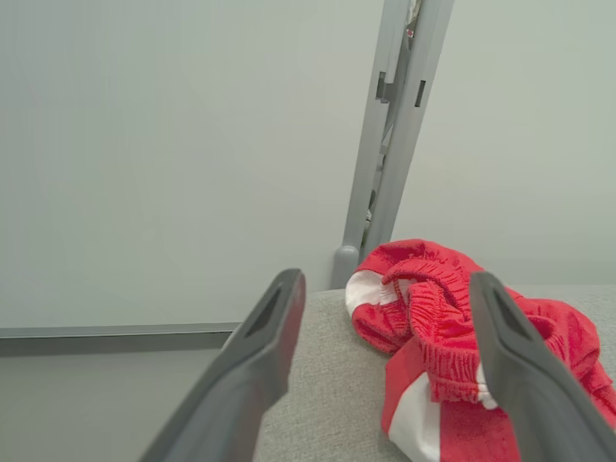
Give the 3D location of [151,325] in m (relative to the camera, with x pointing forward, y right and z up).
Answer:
(0.688, -0.243, -0.150)

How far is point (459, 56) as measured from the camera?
528 millimetres

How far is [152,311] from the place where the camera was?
67.4cm

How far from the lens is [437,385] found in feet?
0.591

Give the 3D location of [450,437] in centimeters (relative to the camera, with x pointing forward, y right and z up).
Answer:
(19.7, 7.2, -10.5)

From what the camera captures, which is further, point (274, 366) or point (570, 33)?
point (570, 33)

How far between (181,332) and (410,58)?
545 mm

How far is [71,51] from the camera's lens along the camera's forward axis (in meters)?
0.485

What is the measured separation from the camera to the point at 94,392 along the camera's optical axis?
25.91 inches

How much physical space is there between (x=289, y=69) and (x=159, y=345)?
0.511 m

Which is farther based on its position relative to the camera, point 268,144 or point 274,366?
point 268,144

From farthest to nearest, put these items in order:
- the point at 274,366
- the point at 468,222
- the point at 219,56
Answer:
1. the point at 468,222
2. the point at 219,56
3. the point at 274,366

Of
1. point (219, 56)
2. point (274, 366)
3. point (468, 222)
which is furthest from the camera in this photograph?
point (468, 222)

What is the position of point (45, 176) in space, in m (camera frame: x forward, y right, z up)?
(0.550, -0.316, 0.066)

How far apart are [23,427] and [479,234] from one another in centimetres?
73.5

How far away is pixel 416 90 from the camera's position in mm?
550

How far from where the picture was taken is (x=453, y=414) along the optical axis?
0.197 metres

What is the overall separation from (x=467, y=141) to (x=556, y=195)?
0.210 metres

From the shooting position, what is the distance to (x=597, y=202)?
2.206 ft

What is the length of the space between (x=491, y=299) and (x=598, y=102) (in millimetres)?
666

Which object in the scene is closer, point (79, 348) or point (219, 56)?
point (219, 56)

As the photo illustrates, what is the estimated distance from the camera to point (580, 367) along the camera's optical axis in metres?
0.236

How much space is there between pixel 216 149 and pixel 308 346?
0.330m
